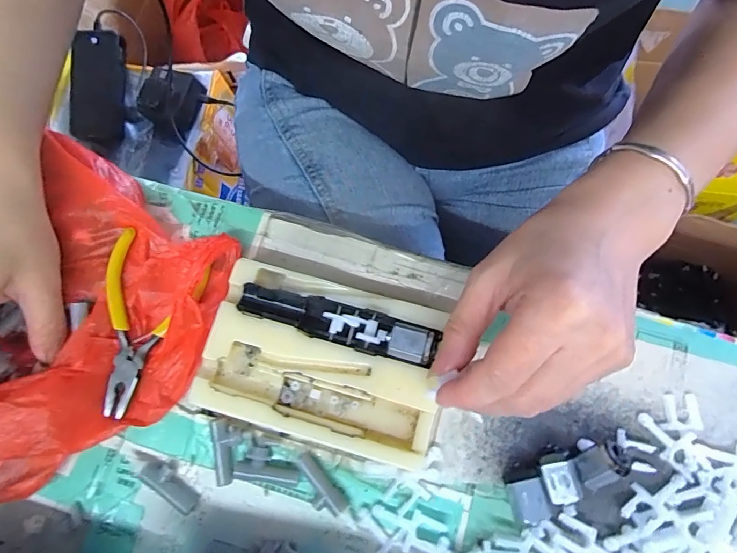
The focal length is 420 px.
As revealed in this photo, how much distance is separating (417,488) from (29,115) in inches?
12.63

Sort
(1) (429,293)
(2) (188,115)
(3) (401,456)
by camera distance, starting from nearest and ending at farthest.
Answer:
(3) (401,456) < (1) (429,293) < (2) (188,115)

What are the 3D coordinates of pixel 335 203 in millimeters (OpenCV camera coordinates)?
(-25, -55, 318)

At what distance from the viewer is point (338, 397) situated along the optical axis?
24.2cm

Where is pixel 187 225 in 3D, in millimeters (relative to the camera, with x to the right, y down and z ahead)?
(-123, -35, 287)

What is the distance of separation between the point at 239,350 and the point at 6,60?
0.706 ft

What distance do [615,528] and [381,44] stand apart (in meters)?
0.296

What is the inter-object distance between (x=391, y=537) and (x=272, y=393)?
0.341 feet

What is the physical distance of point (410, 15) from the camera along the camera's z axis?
0.677ft

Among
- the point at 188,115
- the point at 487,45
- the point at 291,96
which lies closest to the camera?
the point at 487,45

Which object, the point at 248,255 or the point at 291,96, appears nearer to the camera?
the point at 248,255

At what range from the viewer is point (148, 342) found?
10.35 inches

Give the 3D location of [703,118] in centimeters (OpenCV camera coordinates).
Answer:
(17.3, -8.1, 21.6)

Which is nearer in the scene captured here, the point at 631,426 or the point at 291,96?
the point at 631,426

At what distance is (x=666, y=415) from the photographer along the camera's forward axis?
0.246 metres

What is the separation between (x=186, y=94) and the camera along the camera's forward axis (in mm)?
598

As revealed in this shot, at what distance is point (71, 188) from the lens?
266 millimetres

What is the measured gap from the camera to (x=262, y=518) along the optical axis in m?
0.242

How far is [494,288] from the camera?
0.637 ft

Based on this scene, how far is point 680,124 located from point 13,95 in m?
0.373

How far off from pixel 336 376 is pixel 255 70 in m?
0.287

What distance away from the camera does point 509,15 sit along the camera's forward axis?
0.190m

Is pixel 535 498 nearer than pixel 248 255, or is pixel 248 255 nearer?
pixel 535 498
